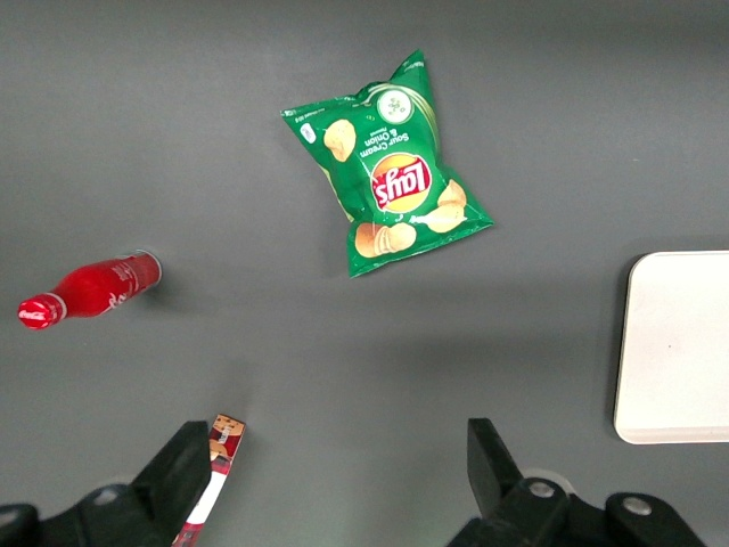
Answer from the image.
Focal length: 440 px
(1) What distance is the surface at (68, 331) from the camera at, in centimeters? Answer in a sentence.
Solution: Measured from the camera, the surface at (68, 331) is 57.2 centimeters away.
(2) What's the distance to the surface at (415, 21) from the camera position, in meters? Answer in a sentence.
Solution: The camera is separated from the surface at (415, 21) by 0.505 meters.
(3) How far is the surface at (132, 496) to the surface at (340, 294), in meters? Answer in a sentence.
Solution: The estimated distance from the surface at (340, 294) to the surface at (132, 496) is 0.472 meters.
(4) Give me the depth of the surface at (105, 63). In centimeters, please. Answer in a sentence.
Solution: The distance between the lens and the surface at (105, 63) is 50.2 centimeters.
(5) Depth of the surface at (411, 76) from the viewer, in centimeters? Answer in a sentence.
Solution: The surface at (411, 76) is at a depth of 47.9 centimeters.
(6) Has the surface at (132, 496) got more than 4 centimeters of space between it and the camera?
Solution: Yes
